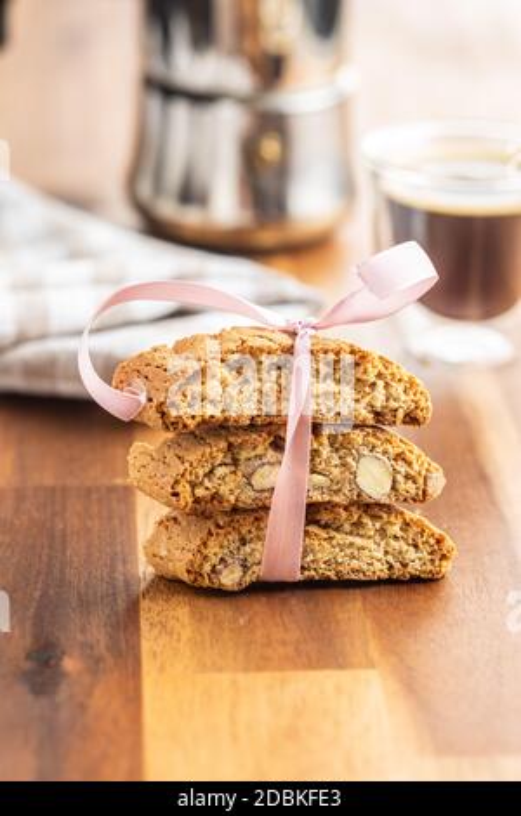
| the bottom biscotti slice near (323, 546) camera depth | 631mm |
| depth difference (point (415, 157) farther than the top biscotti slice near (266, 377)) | 171mm |
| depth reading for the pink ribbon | 636mm |
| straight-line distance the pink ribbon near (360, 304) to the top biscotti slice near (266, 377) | 34mm |
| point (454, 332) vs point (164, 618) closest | Point (164, 618) |
